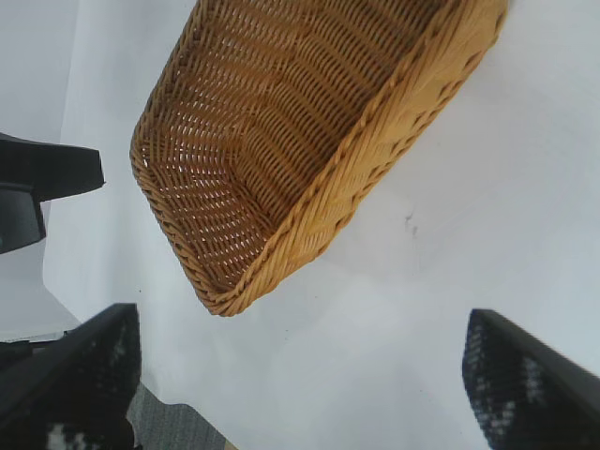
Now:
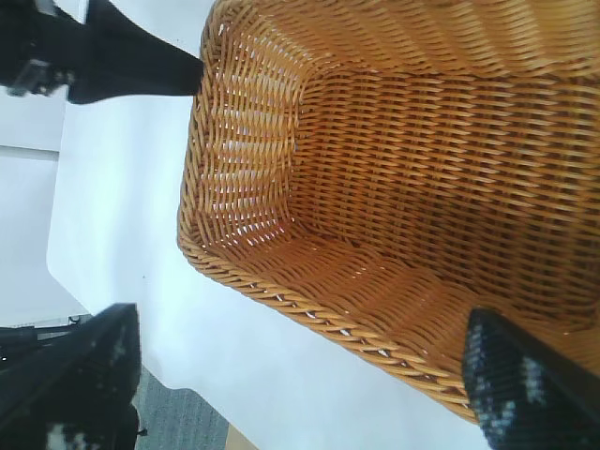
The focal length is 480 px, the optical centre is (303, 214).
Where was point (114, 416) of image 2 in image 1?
on the gripper
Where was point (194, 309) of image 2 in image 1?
[190, 323]
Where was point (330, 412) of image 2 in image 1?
[327, 426]
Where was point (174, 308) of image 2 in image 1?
[170, 322]
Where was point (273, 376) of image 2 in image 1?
[269, 390]
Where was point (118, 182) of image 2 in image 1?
[114, 196]
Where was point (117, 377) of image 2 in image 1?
on the gripper
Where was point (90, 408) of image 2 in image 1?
on the gripper
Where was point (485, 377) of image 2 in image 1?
on the gripper
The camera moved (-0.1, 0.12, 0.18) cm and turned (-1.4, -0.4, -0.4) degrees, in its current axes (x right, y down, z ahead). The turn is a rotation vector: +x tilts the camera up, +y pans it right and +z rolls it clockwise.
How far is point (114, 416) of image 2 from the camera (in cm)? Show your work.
Same point in image 1: it moves with the camera, so can't triangulate
Depth ≈ 10.6 cm
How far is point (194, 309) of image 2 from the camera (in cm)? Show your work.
Same point in image 1: (190, 323)
Lens distortion: small
Without the rotation = (190, 323) rotated by (1.4, 0.4, 0.4) degrees = (193, 310)
Parallax in x = 193 - 194 = -1 px, too small to triangulate
Depth ≈ 45.8 cm
